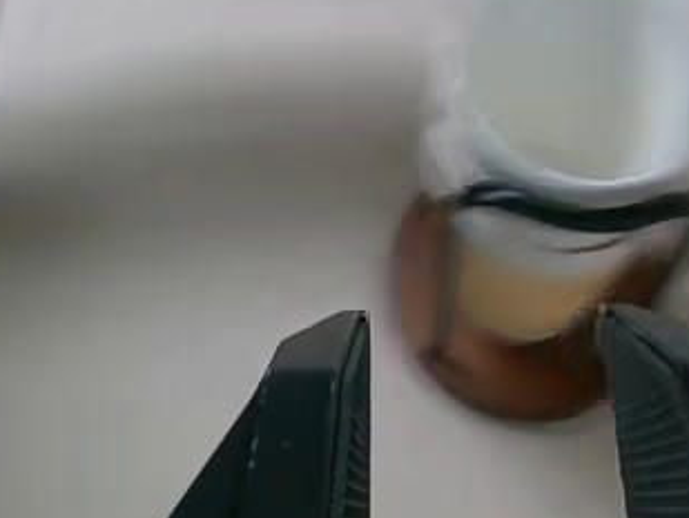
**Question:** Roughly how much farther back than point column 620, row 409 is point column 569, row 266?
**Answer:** approx. 5.8in

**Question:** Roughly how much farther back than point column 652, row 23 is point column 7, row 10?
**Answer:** approx. 5.9in

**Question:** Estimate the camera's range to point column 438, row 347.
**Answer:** approx. 12.0in

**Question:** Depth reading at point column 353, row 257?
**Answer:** approx. 13.1in

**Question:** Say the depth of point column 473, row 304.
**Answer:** approx. 11.0in

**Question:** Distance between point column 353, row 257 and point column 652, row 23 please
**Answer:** approx. 5.5in

